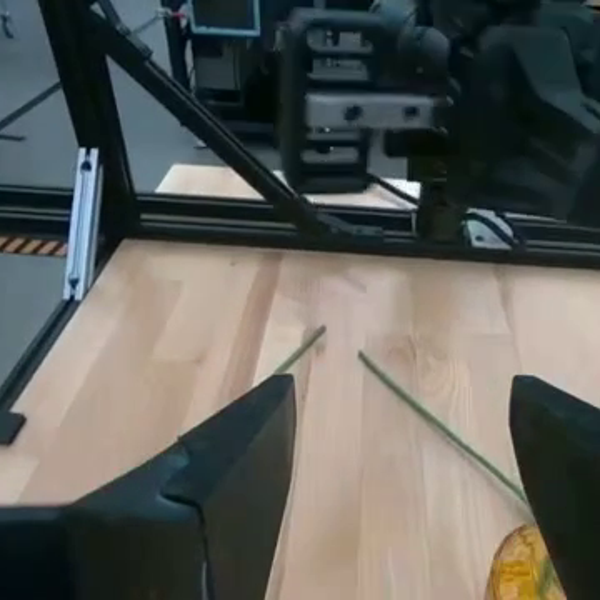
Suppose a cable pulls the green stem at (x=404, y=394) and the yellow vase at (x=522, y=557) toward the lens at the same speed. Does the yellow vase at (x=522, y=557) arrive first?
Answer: yes
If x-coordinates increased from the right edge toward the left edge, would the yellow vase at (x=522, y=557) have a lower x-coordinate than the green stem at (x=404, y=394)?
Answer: yes
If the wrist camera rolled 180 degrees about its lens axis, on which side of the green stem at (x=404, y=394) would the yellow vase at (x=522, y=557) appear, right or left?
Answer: left
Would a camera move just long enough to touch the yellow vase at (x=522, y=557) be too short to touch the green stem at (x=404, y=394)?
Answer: yes
